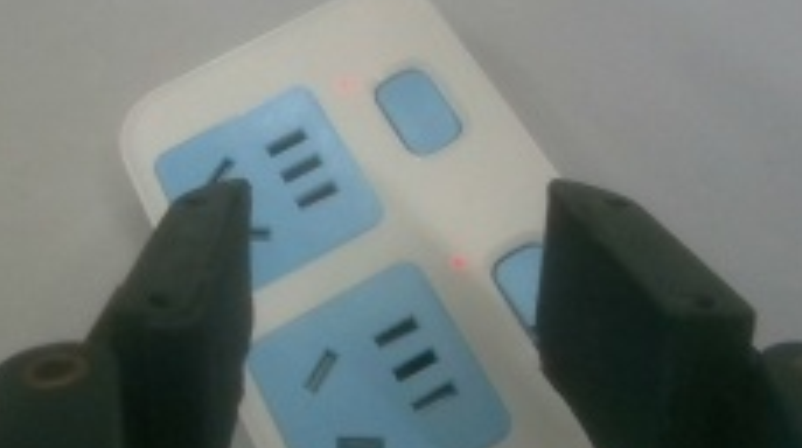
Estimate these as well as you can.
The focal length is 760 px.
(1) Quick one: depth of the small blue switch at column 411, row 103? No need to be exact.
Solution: Around 15 cm.
